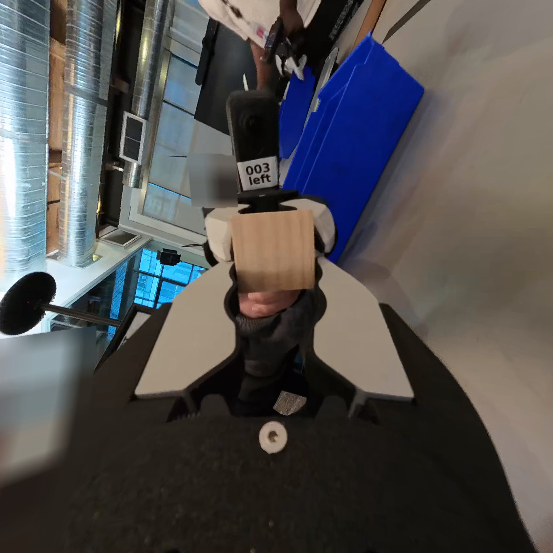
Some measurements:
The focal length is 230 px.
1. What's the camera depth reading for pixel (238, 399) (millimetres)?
Looks like 453 millimetres.
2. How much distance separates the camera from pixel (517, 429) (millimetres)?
129 millimetres or so.
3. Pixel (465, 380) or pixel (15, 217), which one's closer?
That's pixel (465, 380).
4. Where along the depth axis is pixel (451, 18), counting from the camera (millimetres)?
The camera is 306 millimetres from pixel (451, 18).
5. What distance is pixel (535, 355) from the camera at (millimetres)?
That's 132 millimetres.
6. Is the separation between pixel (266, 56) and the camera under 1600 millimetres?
yes
